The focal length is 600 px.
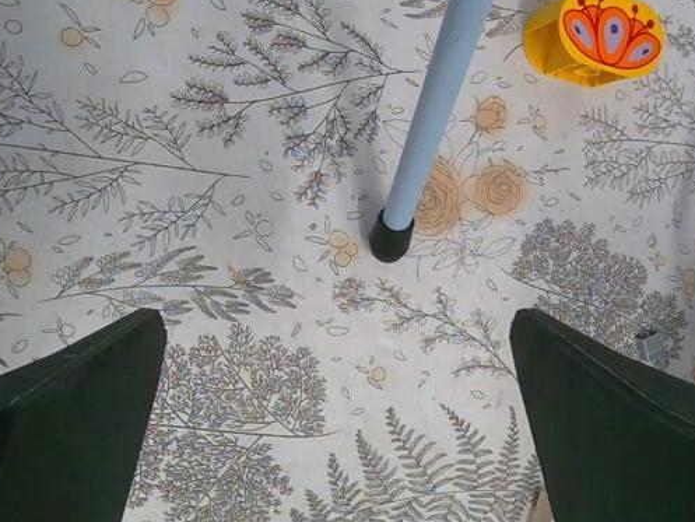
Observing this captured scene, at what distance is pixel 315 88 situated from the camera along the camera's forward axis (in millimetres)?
285

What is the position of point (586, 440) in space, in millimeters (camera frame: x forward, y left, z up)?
(106, -42, -31)

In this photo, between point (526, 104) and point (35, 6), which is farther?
point (526, 104)

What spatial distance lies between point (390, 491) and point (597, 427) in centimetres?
23.7

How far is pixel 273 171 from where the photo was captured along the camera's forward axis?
28.3cm

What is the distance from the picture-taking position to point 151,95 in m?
0.264

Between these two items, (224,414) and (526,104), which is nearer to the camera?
(224,414)

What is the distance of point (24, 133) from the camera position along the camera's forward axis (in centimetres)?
25.1

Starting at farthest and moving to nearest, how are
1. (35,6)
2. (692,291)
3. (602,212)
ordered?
(692,291) → (602,212) → (35,6)

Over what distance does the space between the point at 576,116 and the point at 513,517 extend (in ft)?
0.742

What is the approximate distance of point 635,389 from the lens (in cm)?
9.2

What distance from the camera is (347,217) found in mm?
295

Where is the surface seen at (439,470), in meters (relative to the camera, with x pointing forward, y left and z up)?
(0.325, -0.050, -0.112)

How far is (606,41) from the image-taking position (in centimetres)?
29.2

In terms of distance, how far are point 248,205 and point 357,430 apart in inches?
4.97

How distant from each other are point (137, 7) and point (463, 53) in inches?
5.95

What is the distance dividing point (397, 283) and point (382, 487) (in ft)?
0.351

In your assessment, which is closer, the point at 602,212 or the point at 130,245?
the point at 130,245

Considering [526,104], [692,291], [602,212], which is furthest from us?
[692,291]

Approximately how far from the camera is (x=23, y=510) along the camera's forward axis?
84 mm

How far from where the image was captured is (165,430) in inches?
11.08

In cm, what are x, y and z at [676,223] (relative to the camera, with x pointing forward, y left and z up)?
(35.4, -19.6, 2.3)

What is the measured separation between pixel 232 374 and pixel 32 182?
0.402ft
